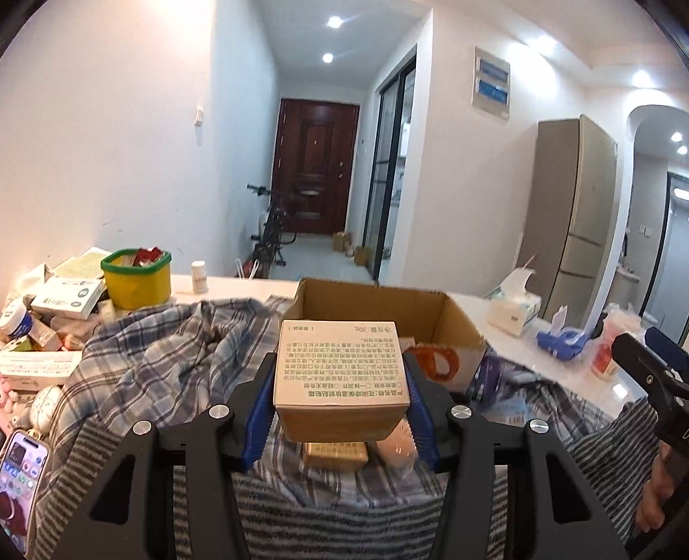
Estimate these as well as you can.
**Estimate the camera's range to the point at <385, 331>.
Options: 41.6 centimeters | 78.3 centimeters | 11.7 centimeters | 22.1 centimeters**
11.7 centimeters

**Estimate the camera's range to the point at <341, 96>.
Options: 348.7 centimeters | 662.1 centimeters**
348.7 centimeters

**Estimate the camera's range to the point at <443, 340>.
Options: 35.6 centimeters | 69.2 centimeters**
35.6 centimeters

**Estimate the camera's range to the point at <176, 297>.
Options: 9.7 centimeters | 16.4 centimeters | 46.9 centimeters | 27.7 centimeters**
46.9 centimeters

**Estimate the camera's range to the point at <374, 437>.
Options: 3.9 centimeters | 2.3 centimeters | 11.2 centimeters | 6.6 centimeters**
11.2 centimeters

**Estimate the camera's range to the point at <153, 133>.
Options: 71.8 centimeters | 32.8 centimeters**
71.8 centimeters

